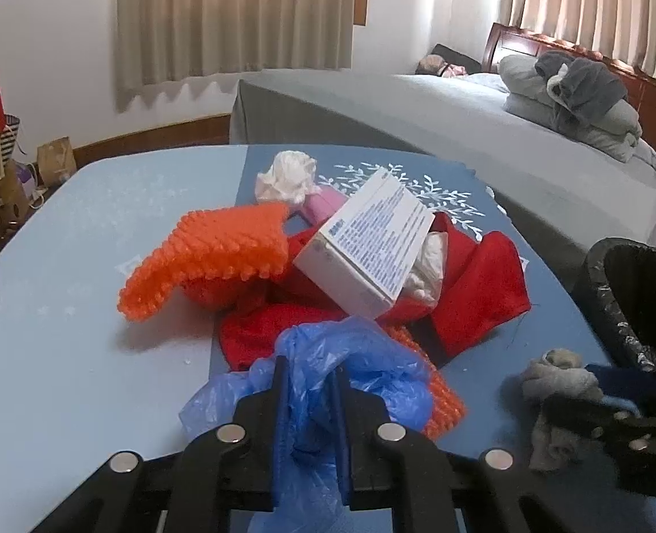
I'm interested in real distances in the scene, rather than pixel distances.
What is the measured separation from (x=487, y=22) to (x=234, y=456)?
10.716 ft

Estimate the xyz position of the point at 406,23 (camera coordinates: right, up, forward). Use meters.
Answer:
(0.669, 1.991, 2.318)

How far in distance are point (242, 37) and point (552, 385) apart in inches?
86.59

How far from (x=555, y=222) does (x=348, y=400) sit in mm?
628

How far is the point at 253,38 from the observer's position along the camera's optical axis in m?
1.74

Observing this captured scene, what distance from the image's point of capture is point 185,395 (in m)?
0.17

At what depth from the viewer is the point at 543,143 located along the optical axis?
962 millimetres

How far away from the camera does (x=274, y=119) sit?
1340mm

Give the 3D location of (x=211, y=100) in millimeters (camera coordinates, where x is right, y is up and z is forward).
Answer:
(-706, 1029, 1908)

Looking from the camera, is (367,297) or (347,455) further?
(367,297)

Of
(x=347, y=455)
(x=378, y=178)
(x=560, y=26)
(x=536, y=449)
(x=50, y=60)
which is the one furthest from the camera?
(x=560, y=26)

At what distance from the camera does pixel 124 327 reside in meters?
0.20

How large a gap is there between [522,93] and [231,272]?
180.0cm

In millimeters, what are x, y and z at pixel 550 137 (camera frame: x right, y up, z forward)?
(862, 498, 1086)

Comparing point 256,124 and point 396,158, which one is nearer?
point 396,158

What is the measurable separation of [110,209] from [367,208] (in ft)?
0.95

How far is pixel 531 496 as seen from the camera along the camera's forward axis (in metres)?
0.05

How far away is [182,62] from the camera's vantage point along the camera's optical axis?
162.1 centimetres

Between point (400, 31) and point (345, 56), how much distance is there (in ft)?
2.28

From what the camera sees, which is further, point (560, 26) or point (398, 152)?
point (560, 26)

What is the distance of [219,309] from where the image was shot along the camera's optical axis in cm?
22.7

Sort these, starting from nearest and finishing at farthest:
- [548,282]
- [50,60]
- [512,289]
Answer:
[512,289]
[548,282]
[50,60]

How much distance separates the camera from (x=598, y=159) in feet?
3.19
